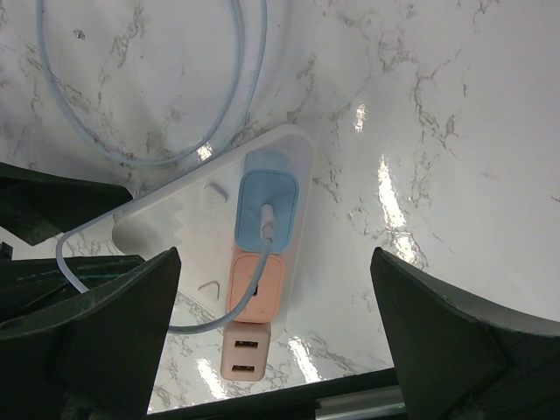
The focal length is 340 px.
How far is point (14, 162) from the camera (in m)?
0.26
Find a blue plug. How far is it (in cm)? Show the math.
Location: (269, 183)
Edges: (238, 198), (295, 205)
Span in the image = sqrt((295 - 238)**2 + (205 - 198)**2) = 57 px
Real span ~ 2.7 cm
Depth = focal length * real span / span in the image = 340 * 2.7 / 57 = 16.1 cm
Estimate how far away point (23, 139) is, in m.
0.25
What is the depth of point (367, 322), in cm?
26.2
